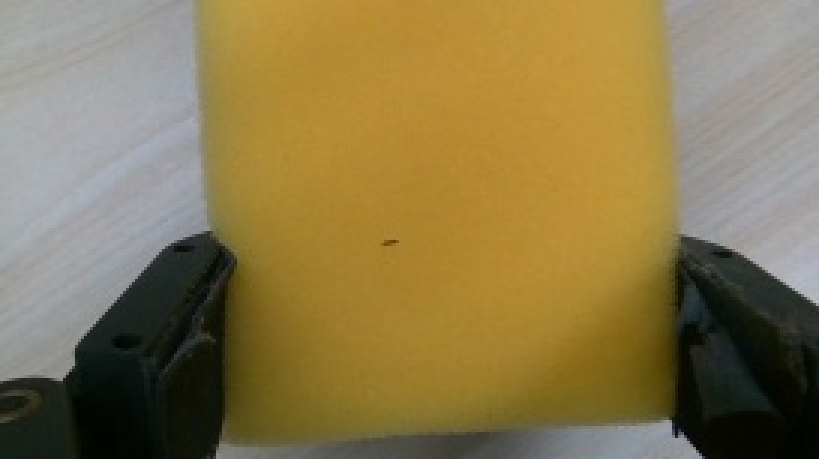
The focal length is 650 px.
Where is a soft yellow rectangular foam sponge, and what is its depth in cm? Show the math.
Location: (436, 85)
Endpoints: (208, 165), (669, 138)
Apparent size = √((669 − 208)² + (165 − 138)²) = 462 px
Physical size ≈ 6.7 cm
Depth = focal length × physical size ÷ apparent size = 650 × 6.7 ÷ 462 = 9.4 cm
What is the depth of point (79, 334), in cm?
15.6
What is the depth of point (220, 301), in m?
0.089
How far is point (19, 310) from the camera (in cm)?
15.8
